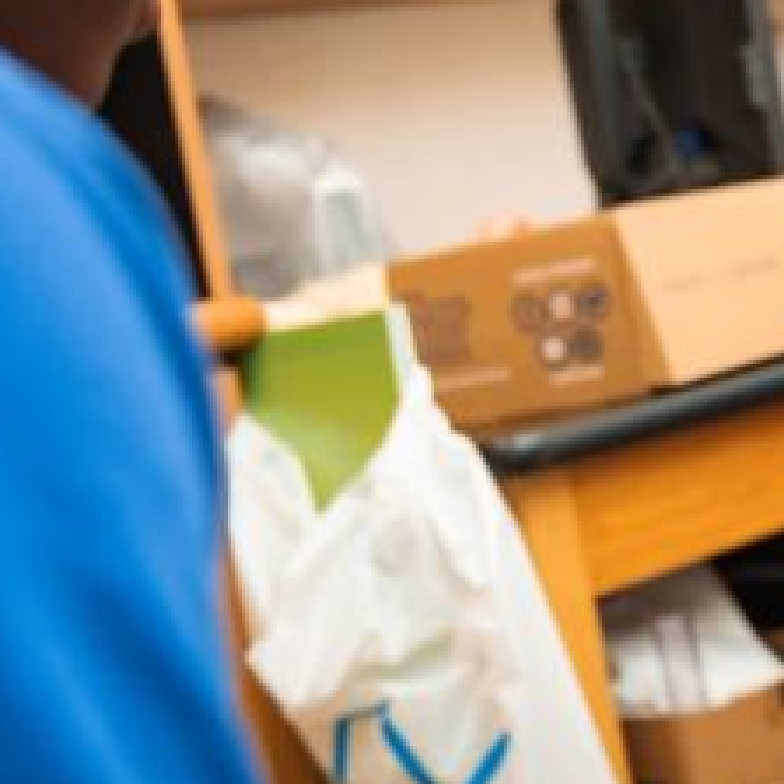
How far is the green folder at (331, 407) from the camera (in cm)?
176.0
